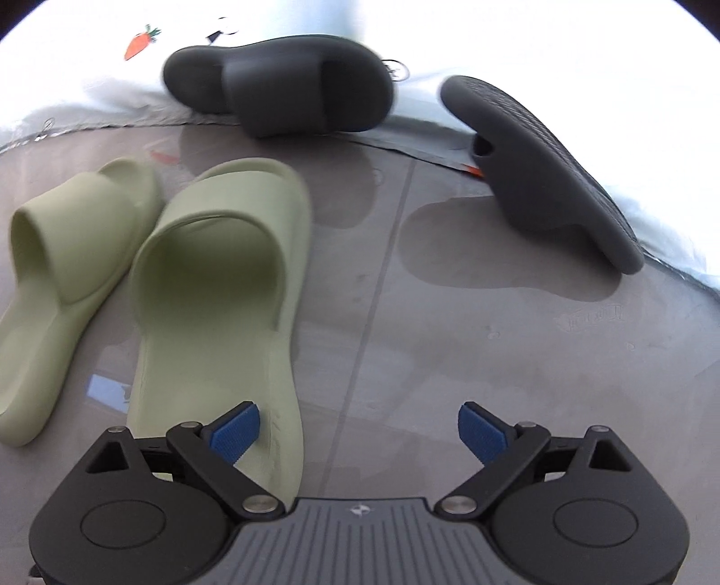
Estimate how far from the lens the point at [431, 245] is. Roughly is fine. Roughly 10 in
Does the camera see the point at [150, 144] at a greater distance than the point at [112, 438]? Yes
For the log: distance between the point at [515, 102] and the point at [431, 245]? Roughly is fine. Roughly 6 in
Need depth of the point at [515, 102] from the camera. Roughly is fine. Roughly 8 in
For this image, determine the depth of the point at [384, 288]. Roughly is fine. Roughly 9 in
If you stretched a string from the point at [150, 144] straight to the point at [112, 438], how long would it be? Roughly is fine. Roughly 14 in
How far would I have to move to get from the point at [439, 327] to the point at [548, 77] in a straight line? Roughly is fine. Roughly 11 in
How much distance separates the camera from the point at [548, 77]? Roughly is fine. Roughly 8 in
